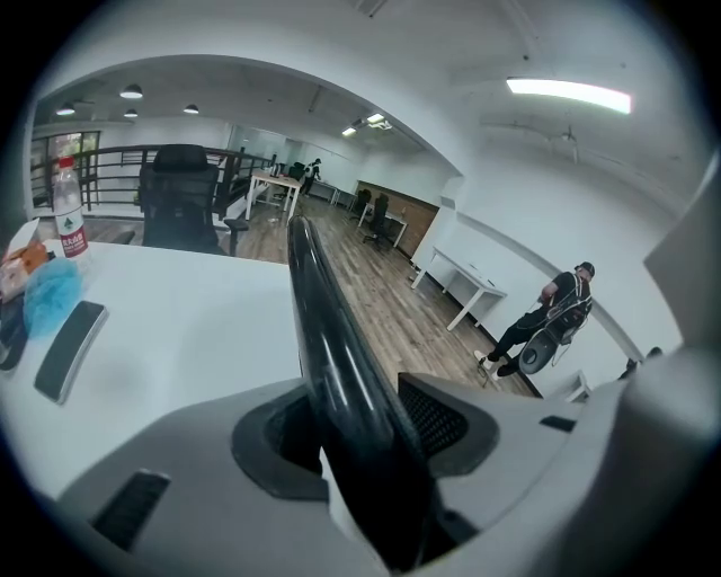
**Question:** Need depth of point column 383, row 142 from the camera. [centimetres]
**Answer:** 509

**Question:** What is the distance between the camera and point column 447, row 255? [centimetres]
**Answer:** 227

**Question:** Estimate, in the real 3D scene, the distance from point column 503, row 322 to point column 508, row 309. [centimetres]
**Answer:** 24

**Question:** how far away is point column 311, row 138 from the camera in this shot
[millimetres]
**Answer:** 4706

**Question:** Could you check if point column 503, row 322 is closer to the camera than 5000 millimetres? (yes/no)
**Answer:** Yes

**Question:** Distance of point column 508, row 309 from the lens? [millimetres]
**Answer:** 2275

